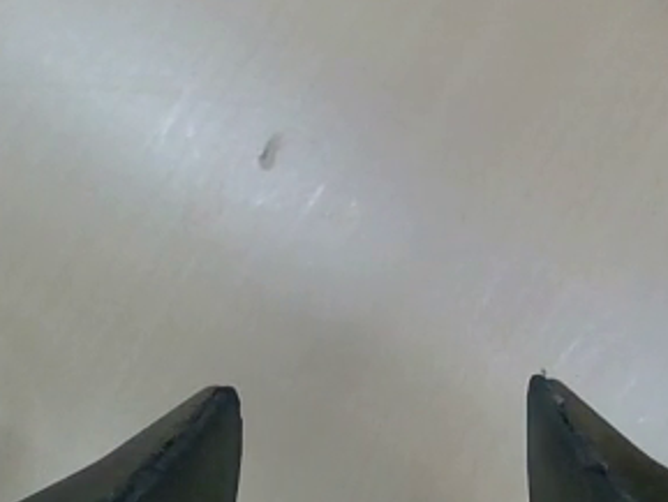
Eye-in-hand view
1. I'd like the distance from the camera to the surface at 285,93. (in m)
About 0.300 m.
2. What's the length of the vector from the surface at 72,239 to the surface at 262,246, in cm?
The distance is about 6.3 cm.
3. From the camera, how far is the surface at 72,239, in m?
The surface at 72,239 sits about 0.305 m away.
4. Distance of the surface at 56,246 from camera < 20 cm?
no
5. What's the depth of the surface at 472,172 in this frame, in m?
Approximately 0.287 m.
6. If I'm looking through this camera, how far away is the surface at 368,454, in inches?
I'd estimate 11.1 in.
